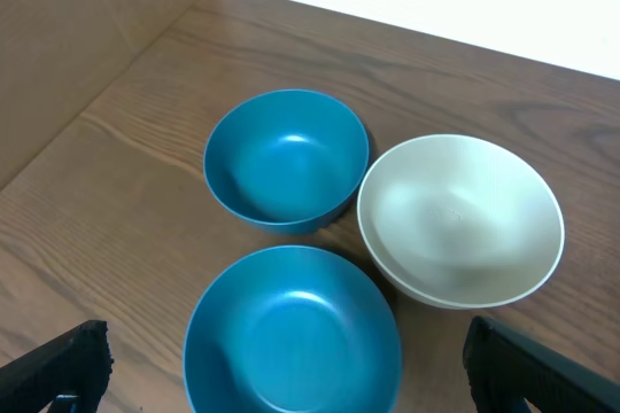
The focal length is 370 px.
<question>In the end effector's frame, what displacement reaches the blue bowl at (293, 350), in inches? Use a full sentence.</question>
<answer>For the jaws to reach the blue bowl at (293, 350), they need to travel 0.5 inches to the right, 7.6 inches down and 6.9 inches forward.</answer>
<question>find the forward offset of the white cup at (462, 225) from the fingertips along the gripper's axis
(in inches) Use a full sentence.</question>
<answer>Only counting the approach direction, the white cup at (462, 225) is forward of the fingertip plane by 10.4 inches.</answer>
<question>Is the white cup at (462, 225) left or right of the gripper, and by how much, in inches? Use a full sentence.</question>
<answer>For the fingers to line up with the white cup at (462, 225), the hand should shift 7.4 inches to the right.</answer>
